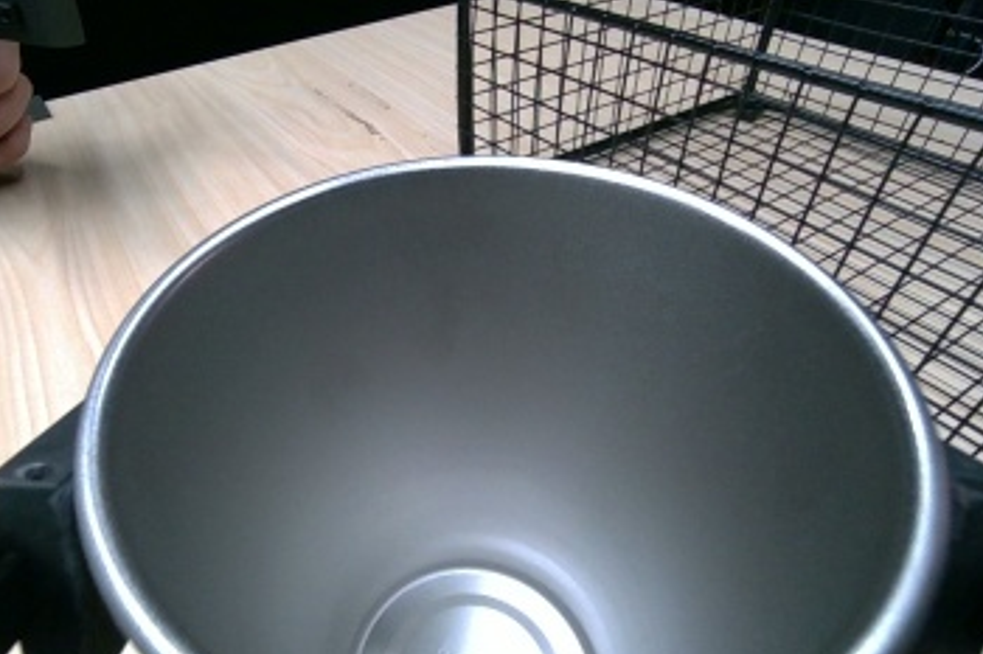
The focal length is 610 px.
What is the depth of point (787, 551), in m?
0.07
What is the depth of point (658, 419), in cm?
9.3
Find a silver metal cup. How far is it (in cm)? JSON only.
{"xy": [512, 461], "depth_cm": 11.1}
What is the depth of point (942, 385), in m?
0.20
